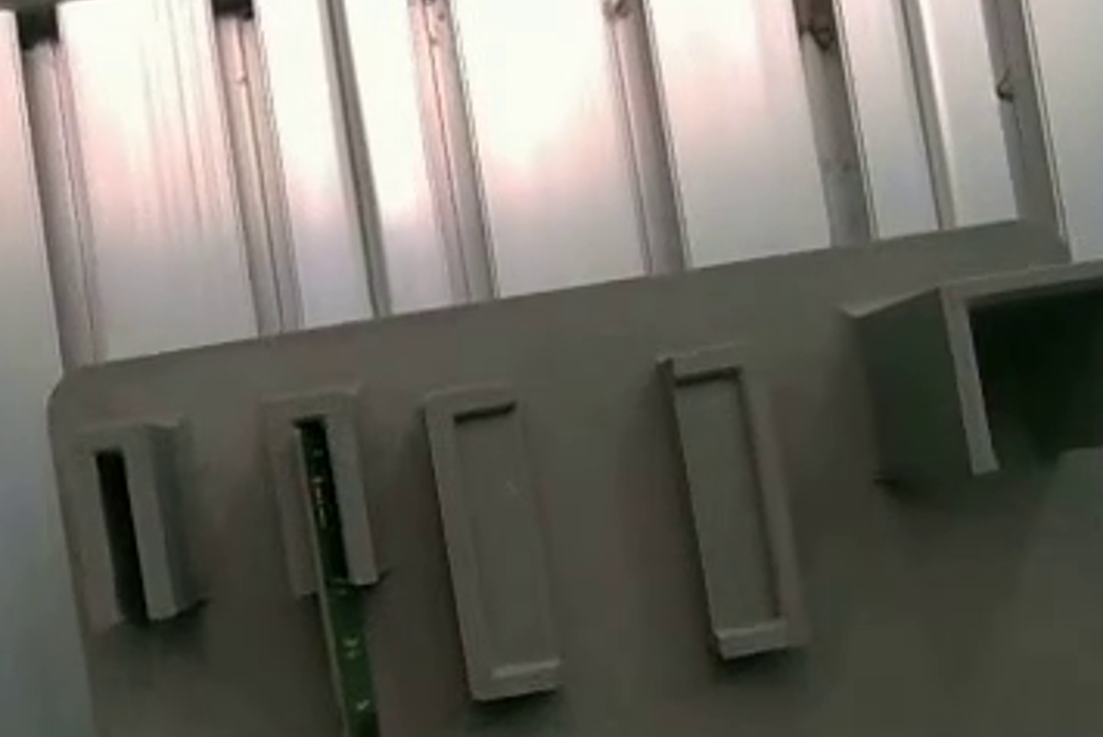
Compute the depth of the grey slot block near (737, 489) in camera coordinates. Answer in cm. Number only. 23.4
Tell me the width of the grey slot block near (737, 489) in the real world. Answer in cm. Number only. 1.7
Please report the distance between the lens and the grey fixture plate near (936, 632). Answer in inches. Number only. 9.6
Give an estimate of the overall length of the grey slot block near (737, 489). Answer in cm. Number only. 5.7
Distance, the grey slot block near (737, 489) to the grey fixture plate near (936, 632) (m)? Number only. 0.052
